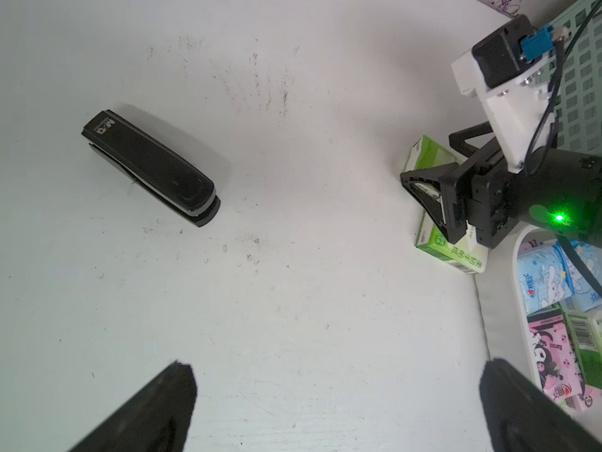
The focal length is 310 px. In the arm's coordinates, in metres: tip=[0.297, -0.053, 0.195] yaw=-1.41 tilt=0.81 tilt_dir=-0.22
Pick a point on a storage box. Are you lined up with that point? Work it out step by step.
Storage box: at (499, 311)
Going straight down, the gripper lands at: (260, 321)
Error right in the picture ≈ 0.240 m
Error up in the picture ≈ 0.004 m
Picture right, in the arm's axes = (cos(yaw), sin(yaw)) = (cos(-1.41), sin(-1.41)) = (0.160, -0.987)
Picture up, in the arm's axes = (-sin(yaw), cos(yaw)) = (0.987, 0.160)
Move = error right · picture right + error up · picture up = 0.240 · (0.160, -0.987) + 0.004 · (0.987, 0.160) = (0.042, -0.236) m
Goal = tip + move = (0.297, -0.053) + (0.042, -0.236) = (0.339, -0.289) m
Distance to move = √(0.042² + (-0.236)²) = 0.240 m
Lined up (within 0.02 m)? 0.240 ≥ 0.02, so no
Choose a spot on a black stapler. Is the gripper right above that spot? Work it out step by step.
Black stapler: at (150, 174)
Going straight down, the gripper lands at: (260, 321)
Error right in the picture ≈ -0.090 m
Error up in the picture ≈ 0.101 m
Picture right, in the arm's axes = (cos(yaw), sin(yaw)) = (cos(-1.41), sin(-1.41)) = (0.160, -0.987)
Picture up, in the arm's axes = (-sin(yaw), cos(yaw)) = (0.987, 0.160)
Move = error right · picture right + error up · picture up = -0.090 · (0.160, -0.987) + 0.101 · (0.987, 0.160) = (0.085, 0.105) m
Goal = tip + move = (0.297, -0.053) + (0.085, 0.105) = (0.382, 0.052) m
Distance to move = √(0.085² + 0.105²) = 0.135 m
Lined up (within 0.02 m)? 0.135 ≥ 0.02, so no
